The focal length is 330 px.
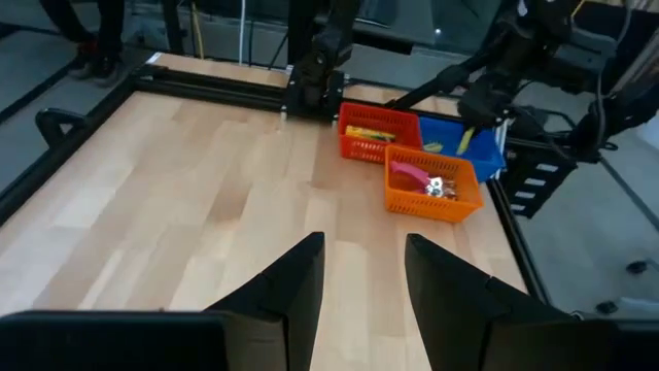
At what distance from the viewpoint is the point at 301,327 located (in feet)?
0.232

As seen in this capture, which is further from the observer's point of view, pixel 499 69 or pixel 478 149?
pixel 478 149

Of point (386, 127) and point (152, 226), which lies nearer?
point (152, 226)

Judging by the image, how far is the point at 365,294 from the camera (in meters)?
0.438

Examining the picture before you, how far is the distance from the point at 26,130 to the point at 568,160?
2.439 meters

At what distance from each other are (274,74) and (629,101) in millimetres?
746

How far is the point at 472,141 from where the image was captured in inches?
26.49

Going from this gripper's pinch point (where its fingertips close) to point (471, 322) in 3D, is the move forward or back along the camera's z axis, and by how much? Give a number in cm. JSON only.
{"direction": "back", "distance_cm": 4.5}

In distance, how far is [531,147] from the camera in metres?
0.725

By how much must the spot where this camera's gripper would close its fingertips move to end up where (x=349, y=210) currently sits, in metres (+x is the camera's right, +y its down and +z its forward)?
(0.017, 0.016, 0.429)

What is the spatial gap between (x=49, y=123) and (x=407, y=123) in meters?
0.631

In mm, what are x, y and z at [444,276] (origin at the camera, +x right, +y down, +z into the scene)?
(25, 20, 75)

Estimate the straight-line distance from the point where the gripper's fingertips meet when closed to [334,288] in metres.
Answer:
0.347

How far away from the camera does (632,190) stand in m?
2.184

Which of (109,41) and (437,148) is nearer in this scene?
(437,148)

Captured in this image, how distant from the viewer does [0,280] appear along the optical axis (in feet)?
1.241

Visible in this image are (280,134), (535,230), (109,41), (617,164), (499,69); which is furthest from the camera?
(617,164)

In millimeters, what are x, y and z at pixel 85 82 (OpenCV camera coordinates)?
(-1641, -703, 2192)

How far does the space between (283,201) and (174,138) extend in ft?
0.803

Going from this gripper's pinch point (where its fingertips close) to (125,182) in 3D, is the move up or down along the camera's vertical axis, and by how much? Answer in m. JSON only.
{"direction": "up", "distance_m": 0.028}

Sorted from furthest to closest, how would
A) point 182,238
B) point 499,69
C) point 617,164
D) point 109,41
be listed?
point 617,164, point 109,41, point 499,69, point 182,238

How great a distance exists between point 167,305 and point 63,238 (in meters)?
0.175

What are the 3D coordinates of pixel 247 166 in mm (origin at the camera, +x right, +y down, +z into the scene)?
(-147, -39, 575)

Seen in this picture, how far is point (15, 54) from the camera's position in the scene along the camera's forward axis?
2.287 meters

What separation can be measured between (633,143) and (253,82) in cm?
327.4

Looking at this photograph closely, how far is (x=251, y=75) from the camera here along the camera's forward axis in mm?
780

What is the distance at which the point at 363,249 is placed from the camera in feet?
1.605
